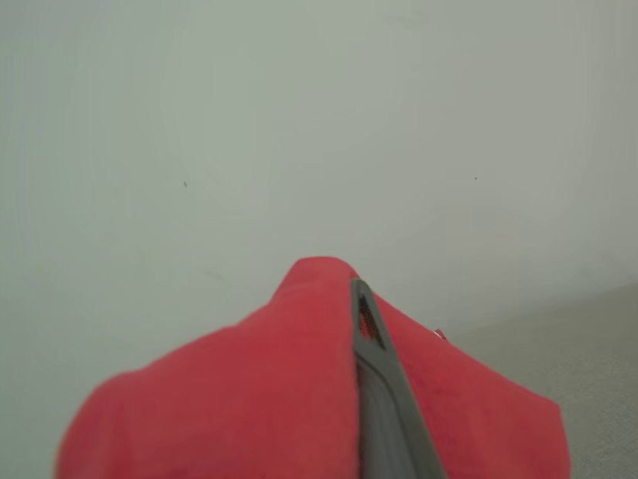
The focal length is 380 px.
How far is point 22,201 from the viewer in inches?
22.44

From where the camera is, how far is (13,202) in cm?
56.8

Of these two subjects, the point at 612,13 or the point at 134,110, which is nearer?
the point at 134,110

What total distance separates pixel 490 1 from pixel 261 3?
40.0 cm

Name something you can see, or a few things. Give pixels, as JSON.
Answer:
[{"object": "plain red garment", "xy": [222, 414]}]

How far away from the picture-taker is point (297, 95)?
631mm

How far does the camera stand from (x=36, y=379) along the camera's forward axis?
620 mm

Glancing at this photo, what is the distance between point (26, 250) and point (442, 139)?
701 mm

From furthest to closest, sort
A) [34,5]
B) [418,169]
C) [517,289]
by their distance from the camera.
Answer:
[517,289] → [418,169] → [34,5]

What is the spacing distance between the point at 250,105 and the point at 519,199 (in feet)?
1.834

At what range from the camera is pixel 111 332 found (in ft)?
2.085

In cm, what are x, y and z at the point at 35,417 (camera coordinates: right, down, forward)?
(-47.4, 29.6, 63.1)

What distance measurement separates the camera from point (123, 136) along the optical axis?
58.6cm

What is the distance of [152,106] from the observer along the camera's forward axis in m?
0.587

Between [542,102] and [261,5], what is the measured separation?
0.547 m

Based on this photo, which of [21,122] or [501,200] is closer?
[21,122]

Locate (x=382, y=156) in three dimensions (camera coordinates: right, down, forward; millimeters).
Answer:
(113, -147, 683)

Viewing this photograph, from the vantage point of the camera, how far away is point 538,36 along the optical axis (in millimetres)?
700
